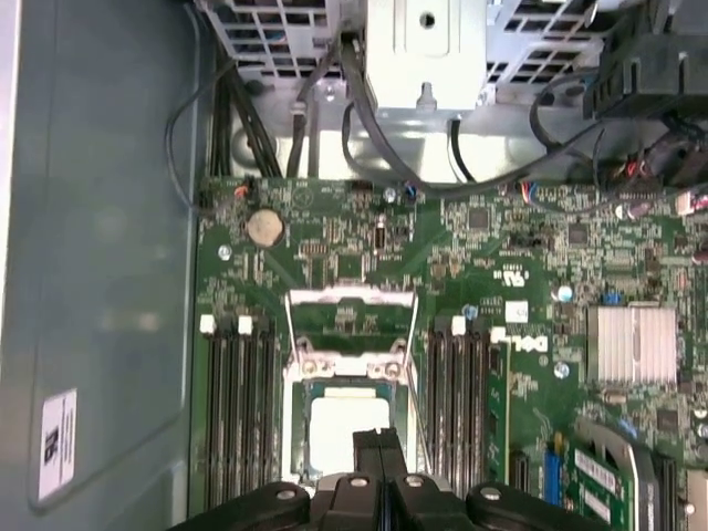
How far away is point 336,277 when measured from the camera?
252 millimetres

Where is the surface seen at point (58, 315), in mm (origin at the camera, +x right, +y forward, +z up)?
(-94, 138, -15)

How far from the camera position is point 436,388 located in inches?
9.67

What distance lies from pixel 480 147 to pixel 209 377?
211mm

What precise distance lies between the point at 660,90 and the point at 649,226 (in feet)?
0.327

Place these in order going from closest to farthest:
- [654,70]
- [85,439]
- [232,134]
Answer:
[85,439], [654,70], [232,134]

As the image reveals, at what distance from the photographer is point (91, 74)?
151 mm

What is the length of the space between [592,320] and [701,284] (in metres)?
0.071

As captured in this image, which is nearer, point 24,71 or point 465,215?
point 24,71

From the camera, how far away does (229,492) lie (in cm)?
24.5

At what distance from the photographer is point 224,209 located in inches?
9.97

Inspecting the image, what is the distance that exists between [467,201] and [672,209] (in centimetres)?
12.1

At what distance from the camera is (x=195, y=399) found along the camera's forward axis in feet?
0.813

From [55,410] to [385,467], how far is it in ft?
0.346

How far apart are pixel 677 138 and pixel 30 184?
0.299m

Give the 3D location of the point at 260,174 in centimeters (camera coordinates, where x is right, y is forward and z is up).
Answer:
(-5.6, 26.7, 5.8)

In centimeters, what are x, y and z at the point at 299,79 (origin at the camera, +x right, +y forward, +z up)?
(-3.2, 26.4, 11.5)

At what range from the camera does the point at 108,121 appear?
0.164m

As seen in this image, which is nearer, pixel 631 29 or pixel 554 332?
pixel 631 29

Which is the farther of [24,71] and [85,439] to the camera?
[85,439]

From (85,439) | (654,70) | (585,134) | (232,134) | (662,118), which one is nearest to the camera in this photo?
(85,439)

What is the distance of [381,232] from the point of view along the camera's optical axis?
241mm

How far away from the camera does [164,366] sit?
0.219 m
